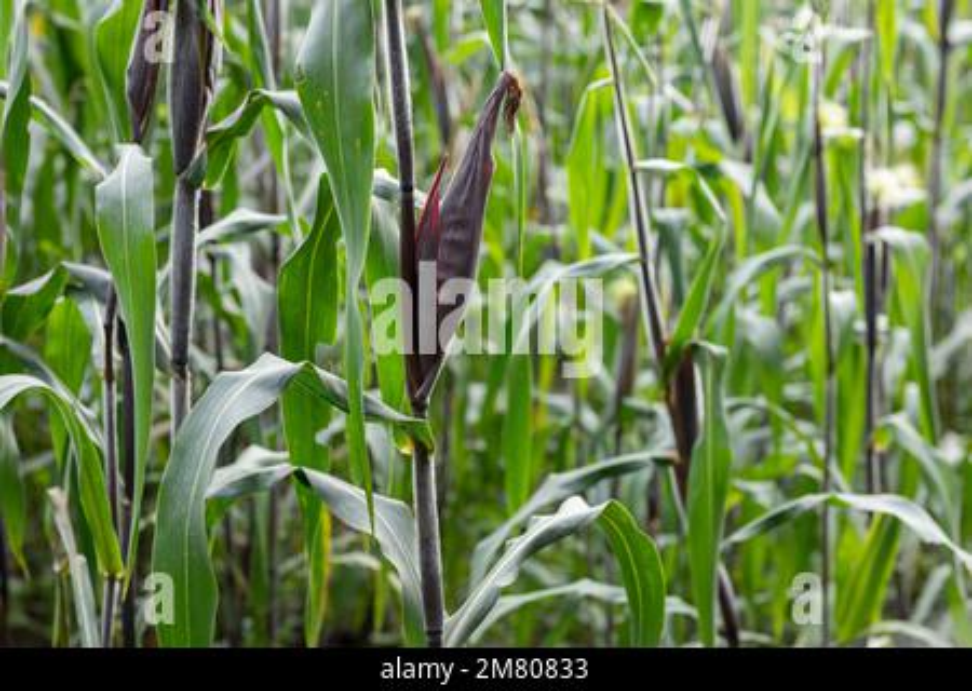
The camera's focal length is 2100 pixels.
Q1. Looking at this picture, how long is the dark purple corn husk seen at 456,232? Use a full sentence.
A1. The longest side of the dark purple corn husk seen at 456,232 is approximately 0.8 feet.

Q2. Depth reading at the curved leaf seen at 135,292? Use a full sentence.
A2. From where the picture was taken, the curved leaf seen at 135,292 is about 4.8 feet away.

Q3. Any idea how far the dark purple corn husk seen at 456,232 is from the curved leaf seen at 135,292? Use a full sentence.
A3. The actual distance between the dark purple corn husk seen at 456,232 and the curved leaf seen at 135,292 is close to 0.8 feet.

